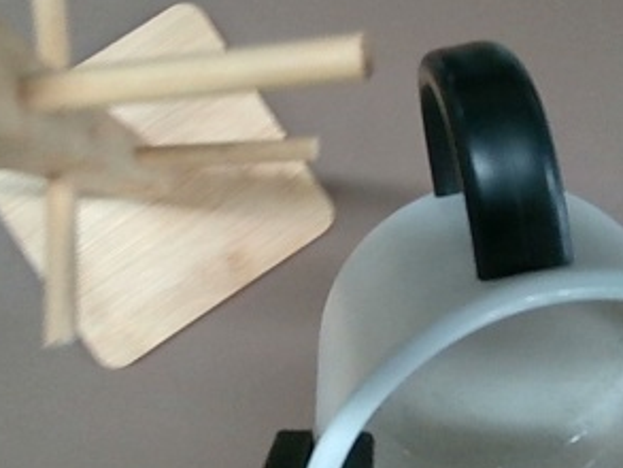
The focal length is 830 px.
<question>Distance from the point at (x=41, y=18) to the point at (x=9, y=124), in mm? No need to be exact.</question>
<answer>105</answer>
<question>For the log: distance between the point at (x=181, y=269) and the point at (x=141, y=264), in mm? No need to be exact.</question>
<answer>23</answer>
<question>what depth is the point at (x=141, y=264) at
Give it in mm. No need to be exact.</question>
<answer>482</answer>
<question>Of the point at (x=41, y=18) and the point at (x=9, y=124), which sits deeper in the scene?</question>
<answer>point at (x=41, y=18)</answer>
<question>Which of these is closer to the viewer: the point at (x=479, y=11) or the point at (x=617, y=454)?</question>
<answer>point at (x=617, y=454)</answer>
<question>What's the distance to the point at (x=181, y=269) from the camera position, in mm? No need to be exact.</question>
<answer>483</answer>
<question>Camera-to-point at (x=434, y=422) range, in mm? No need to be exact.</question>
<answer>207</answer>
<question>For the log: distance between the point at (x=434, y=422) and the point at (x=479, y=11), in mm? No need to be exact.</question>
<answer>357</answer>
